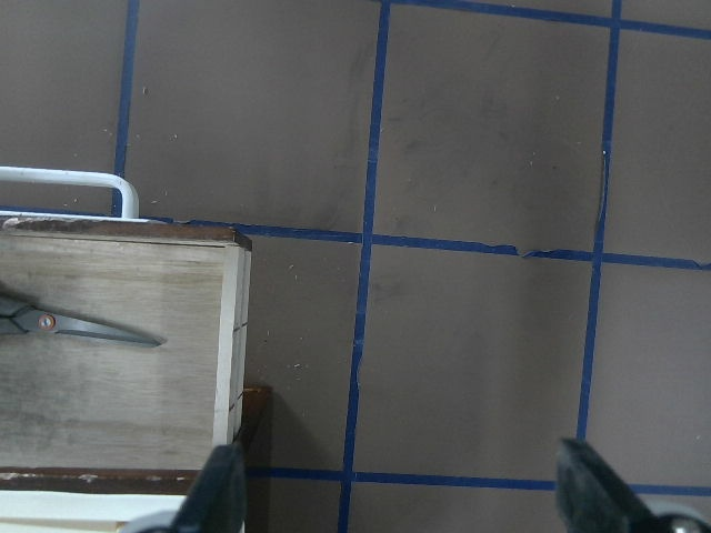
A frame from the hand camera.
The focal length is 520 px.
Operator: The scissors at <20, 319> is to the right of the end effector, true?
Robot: No.
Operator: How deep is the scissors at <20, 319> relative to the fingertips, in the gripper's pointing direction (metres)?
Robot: 0.205 m.
